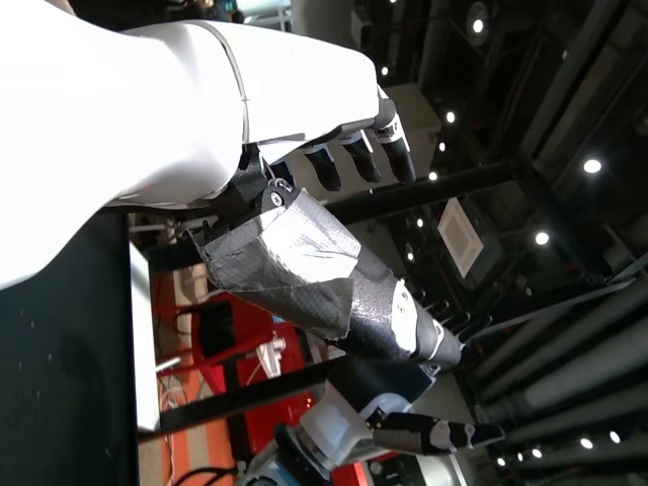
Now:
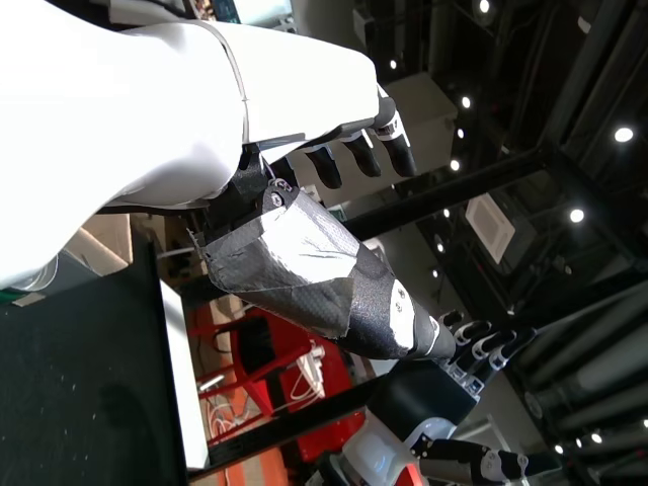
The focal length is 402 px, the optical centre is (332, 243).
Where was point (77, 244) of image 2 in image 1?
hidden
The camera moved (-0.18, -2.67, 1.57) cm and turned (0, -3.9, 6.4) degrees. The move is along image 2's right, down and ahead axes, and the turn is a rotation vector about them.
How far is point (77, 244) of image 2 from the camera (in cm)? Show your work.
In image 1: hidden, so can't triangulate
Estimated depth ≈ 29.1 cm
